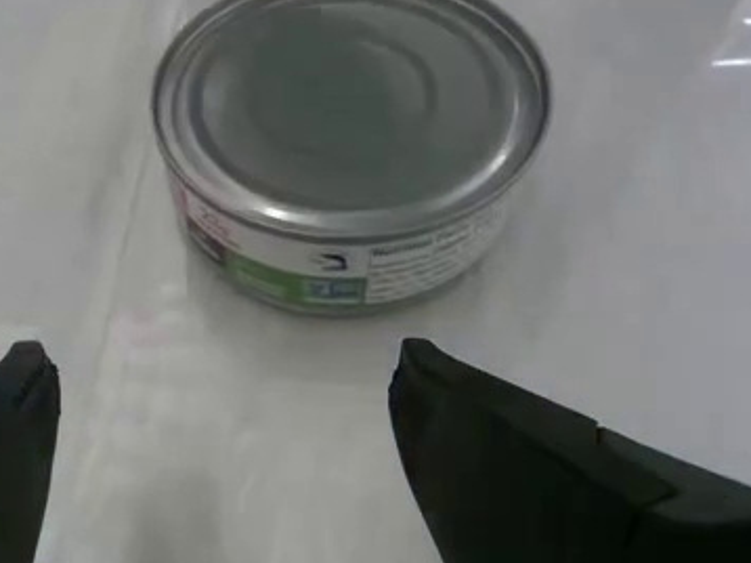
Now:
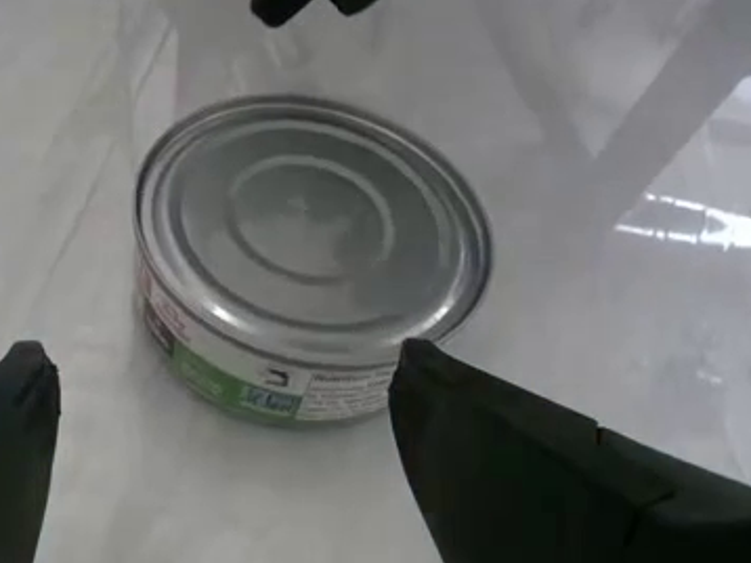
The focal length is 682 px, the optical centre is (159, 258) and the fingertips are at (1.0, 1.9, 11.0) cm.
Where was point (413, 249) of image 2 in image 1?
[459, 103]
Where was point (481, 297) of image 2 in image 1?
[543, 134]
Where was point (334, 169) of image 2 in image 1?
[359, 36]
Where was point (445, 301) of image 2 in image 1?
[502, 149]
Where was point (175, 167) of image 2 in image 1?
[189, 74]
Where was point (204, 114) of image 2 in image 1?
[209, 14]
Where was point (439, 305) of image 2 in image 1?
[495, 155]
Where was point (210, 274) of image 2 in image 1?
[245, 172]
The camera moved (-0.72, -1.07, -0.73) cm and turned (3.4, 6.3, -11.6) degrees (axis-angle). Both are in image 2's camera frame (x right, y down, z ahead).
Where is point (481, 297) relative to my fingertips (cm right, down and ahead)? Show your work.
Match in image 1: (543, 134)
Lens distortion: small
Without the rotation = (543, 134) rotated by (-3.4, -6.3, 11.6) degrees = (460, 248)
Shift in y = 248 − 297 = -49 px
Pixels from centre = 248 − 258 = -10 px
Depth = (focal length × move down − pixels from centre × move ahead) / shift = (682 × (-1.07) − (-10) × (-0.73)) / (-49) = (-729.74 − 7.3) / (-49) = -737.04 / (-49) = 15.0 cm
Right of the camera = (x − centre x) × depth / focal length = (481 − 159) × 15.0 / 682 = 7.1 cm
Down from the camera = (y − centre y) × depth / focal length = (297 − 258) × 15.0 / 682 = 0.9 cm
From the fingertips = (right, down, depth) − fingertips = (7.1, 0.9, 15.0) − (1.0, 1.9, 11.0) = (6.1, -1.0, 4.0) cm
Would closing now pinch that exact spot? no
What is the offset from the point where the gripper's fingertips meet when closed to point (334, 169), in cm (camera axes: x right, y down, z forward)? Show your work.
Match in image 1: (359, 36)
Lens distortion: small
Without the rotation = (359, 36) rotated by (-3.4, -6.3, 11.6) degrees = (312, 120)
Shift in y = 120 − 169 = -49 px
Pixels from centre = 120 − 258 = -138 px
Depth = (focal length × move down − pixels from centre × move ahead) / shift = (682 × (-1.07) − (-138) × (-0.73)) / (-49) = (-729.74 − 100.74) / (-49) = -830.48 / (-49) = 16.9 cm
Right of the camera = (x − centre x) × depth / focal length = (334 − 159) × 16.9 / 682 = 4.3 cm
Down from the camera = (y − centre y) × depth / focal length = (169 − 258) × 16.9 / 682 = -2.2 cm
From the fingertips = (right, down, depth) − fingertips = (4.3, -2.2, 16.9) − (1.0, 1.9, 11.0) = (3.3, -4.1, 5.9) cm
Would closing now pinch that exact spot? no
